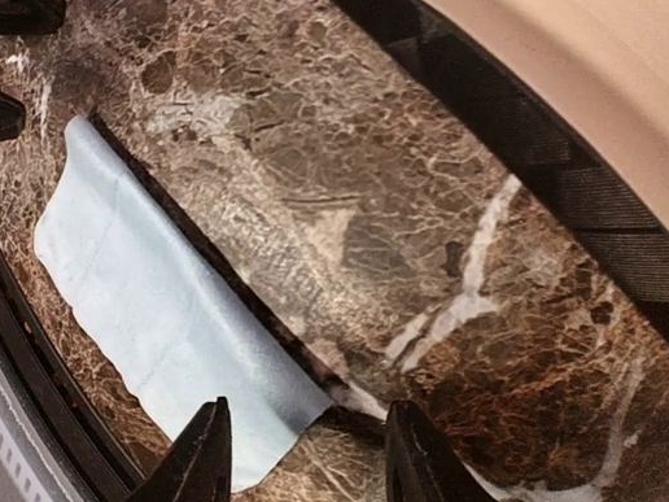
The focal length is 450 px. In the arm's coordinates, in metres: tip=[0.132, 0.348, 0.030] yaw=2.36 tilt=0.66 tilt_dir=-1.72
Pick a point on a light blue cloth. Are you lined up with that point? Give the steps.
Light blue cloth: at (184, 344)
Spot straight below the gripper: (342, 391)
Offset right in the image ≈ -0.054 m
Offset up in the image ≈ 0.007 m
Image right, in the arm's axes = (cos(yaw), sin(yaw)) = (cos(2.36), sin(2.36)) = (-0.710, 0.704)
Image up, in the arm's axes = (-sin(yaw), cos(yaw)) = (-0.704, -0.710)
Move = offset right × image right + offset up × image up = -0.054 × (-0.710, 0.704) + 0.007 × (-0.704, -0.710) = (0.033, -0.043) m
New position = tip + move = (0.132, 0.348) + (0.033, -0.043) = (0.165, 0.305) m
Distance to move = √(0.033² + (-0.043)²) = 0.054 m
Lined up (within 0.02 m)? 0.054 ≥ 0.02, so no
